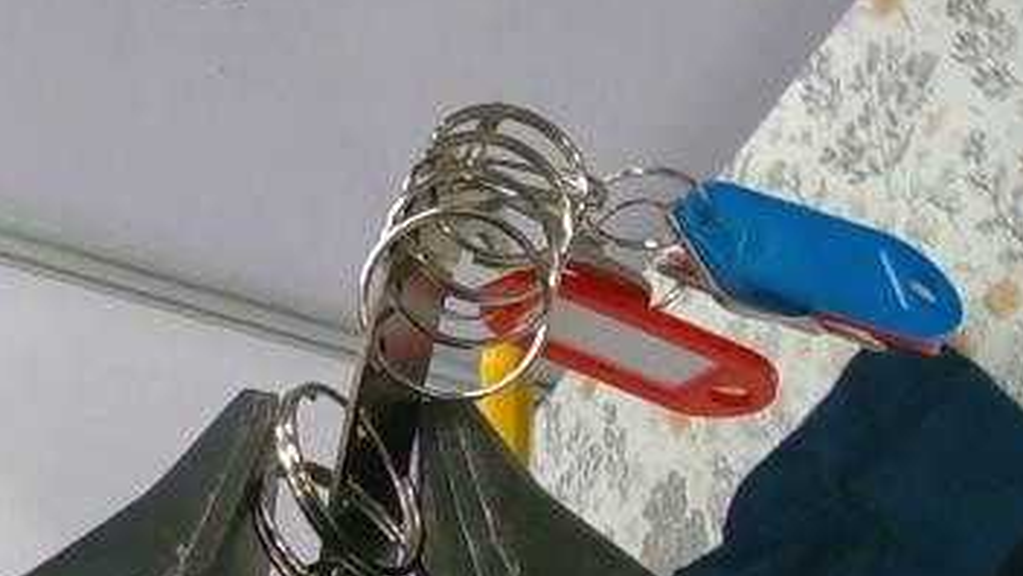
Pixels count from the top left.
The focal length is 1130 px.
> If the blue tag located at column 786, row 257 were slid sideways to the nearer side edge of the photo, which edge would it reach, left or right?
Right
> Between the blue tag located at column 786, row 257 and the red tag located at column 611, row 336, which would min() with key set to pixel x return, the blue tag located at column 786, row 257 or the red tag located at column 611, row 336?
The red tag
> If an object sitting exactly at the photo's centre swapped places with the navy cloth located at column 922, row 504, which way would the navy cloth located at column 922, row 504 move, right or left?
Left
